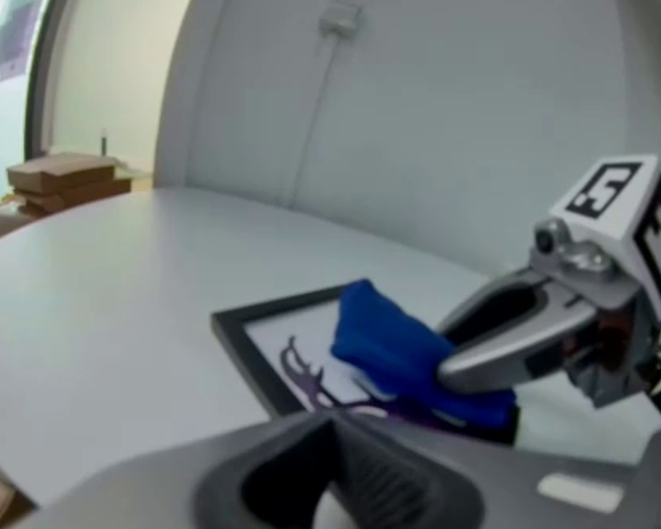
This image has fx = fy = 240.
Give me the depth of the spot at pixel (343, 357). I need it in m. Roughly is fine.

0.13

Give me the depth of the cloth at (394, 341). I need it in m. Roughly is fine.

0.14

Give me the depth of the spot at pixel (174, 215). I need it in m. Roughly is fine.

0.35

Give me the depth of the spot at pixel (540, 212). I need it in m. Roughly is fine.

0.64

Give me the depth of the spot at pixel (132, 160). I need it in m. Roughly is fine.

0.82

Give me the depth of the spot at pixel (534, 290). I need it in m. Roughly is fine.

0.13

